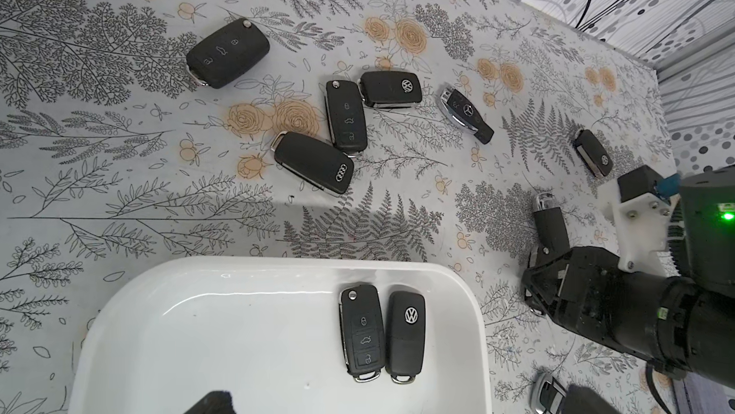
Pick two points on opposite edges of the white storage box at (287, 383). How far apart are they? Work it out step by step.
True span ≈ 25.0 cm
Edge pixels: (73, 383), (490, 383)
Span in pixels = 490 - 73 = 417 px
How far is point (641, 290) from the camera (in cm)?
25.5
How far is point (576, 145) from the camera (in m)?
0.471
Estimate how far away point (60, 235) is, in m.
0.223
